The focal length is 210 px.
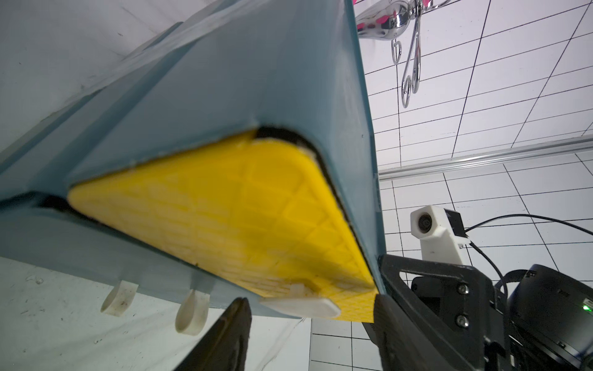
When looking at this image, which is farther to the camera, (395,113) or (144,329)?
(395,113)

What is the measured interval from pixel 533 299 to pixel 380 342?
0.197 metres

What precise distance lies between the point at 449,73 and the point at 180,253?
2.076 feet

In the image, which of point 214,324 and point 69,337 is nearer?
point 214,324

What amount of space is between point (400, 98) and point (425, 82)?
2.43 inches

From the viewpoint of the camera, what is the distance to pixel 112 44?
0.205 meters

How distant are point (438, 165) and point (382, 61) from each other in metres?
0.423

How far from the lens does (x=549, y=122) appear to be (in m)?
0.568

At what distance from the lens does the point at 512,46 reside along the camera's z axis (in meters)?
0.439

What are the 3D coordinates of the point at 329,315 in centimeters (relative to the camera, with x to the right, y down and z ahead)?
(1.4, 6.7, 11.5)

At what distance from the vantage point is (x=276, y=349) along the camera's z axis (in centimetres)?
40.6

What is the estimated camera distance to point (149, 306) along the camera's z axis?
20.6 centimetres

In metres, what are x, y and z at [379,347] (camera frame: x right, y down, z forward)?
(0.030, 0.060, 0.082)

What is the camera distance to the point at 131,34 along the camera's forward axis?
0.223m

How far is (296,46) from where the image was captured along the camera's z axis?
5.8 centimetres

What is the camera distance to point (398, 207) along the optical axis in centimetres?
72.5

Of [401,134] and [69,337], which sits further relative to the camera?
[401,134]

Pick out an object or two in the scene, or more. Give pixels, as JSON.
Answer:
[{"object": "white handle", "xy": [302, 306]}]
